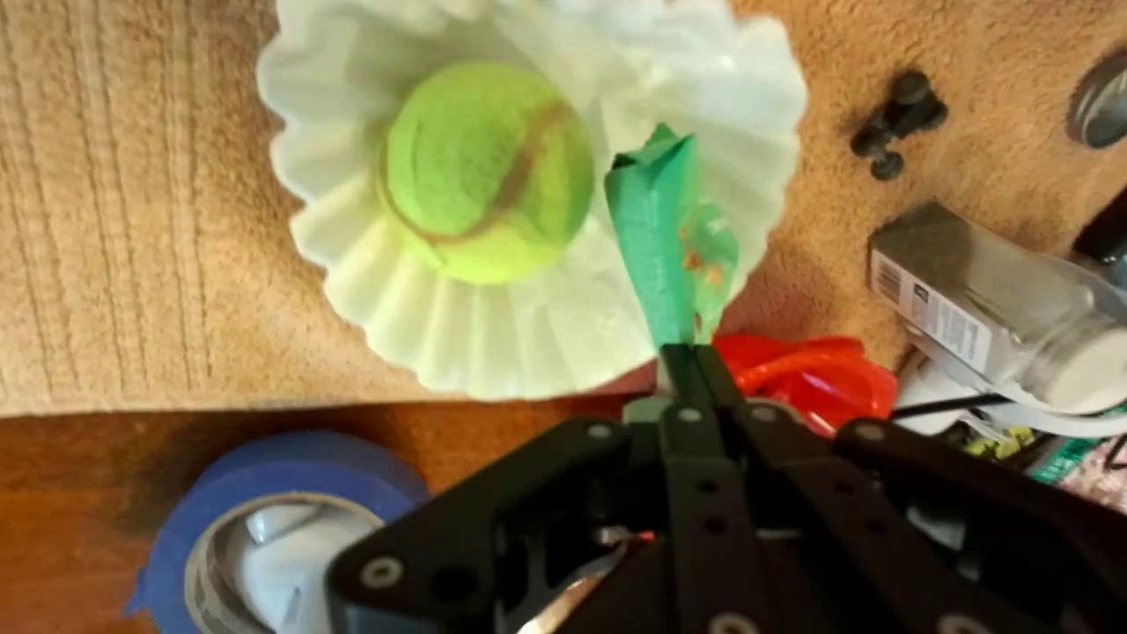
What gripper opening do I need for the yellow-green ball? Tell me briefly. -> Somewhere near 5.6 centimeters.
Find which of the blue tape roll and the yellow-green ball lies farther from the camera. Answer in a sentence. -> The more distant is the blue tape roll.
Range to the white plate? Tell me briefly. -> About 22.2 centimeters from the camera.
